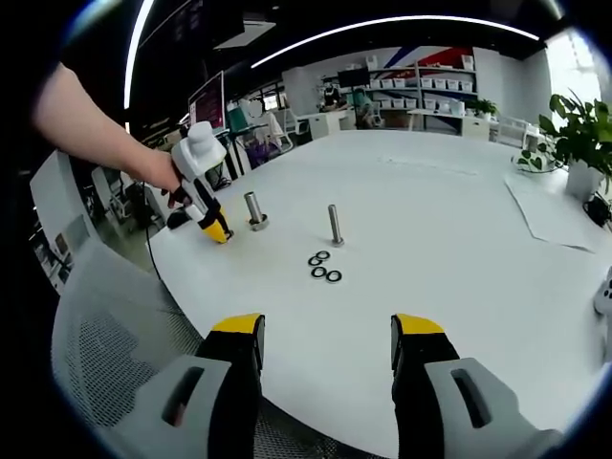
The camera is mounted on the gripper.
Input: Does the spot at (334, 366) lie farther from the camera than the spot at (474, 192)?
Output: No
Input: From where the camera stands, is the spot at (353, 104) or the spot at (270, 360) closer?
Output: The spot at (270, 360)
Input: Give an estimate of the distance between the spot at (353, 104) and the spot at (365, 345).
Output: 4.369 m
Input: From where the camera sits, does the spot at (479, 227) lie nearer than the spot at (365, 345)?
Output: No
Input: The spot at (270, 360) is how far from the spot at (334, 366)?
Output: 0.062 m
Input: How far is the spot at (380, 167) from me, looking through this camera?
Output: 0.505 m
Input: Judging from the image, how far is the spot at (474, 192) from the spot at (479, 227)?
Output: 0.133 m
